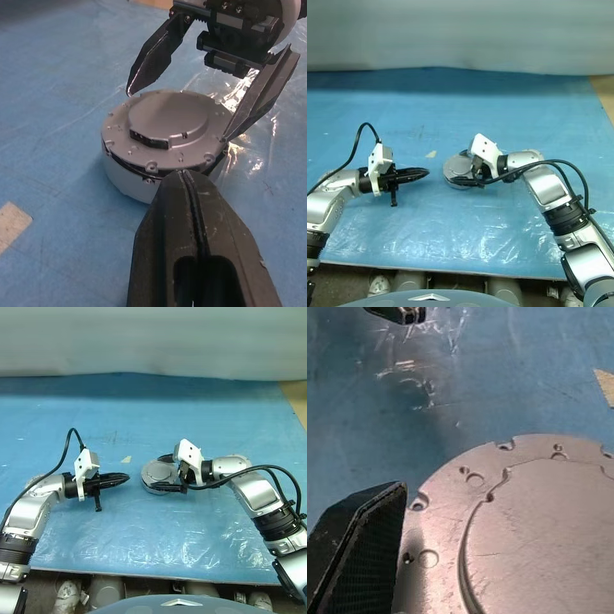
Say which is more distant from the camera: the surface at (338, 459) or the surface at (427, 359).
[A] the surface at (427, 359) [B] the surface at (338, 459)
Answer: A
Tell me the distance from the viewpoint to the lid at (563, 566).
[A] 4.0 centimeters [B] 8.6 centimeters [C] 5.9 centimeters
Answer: B
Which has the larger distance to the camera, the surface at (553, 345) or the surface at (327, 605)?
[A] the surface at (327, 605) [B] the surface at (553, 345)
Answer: B
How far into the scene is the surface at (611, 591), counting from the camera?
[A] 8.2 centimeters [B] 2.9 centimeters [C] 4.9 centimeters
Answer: A
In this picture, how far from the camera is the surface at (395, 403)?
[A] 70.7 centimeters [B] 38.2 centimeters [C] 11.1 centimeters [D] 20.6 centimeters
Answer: D
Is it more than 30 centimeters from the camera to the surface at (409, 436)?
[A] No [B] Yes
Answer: A
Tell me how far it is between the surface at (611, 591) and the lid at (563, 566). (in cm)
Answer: 1.0 centimeters
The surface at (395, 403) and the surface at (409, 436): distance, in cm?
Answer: 2.2 centimeters
